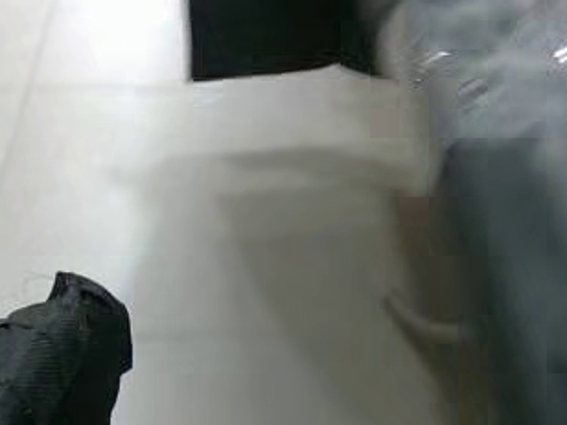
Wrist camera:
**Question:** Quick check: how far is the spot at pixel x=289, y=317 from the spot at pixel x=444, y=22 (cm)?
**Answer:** The distance is about 71.2 centimeters.

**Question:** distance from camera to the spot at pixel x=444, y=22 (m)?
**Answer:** Somewhere near 0.192 meters.

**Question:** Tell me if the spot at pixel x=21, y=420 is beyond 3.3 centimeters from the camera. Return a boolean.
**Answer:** true

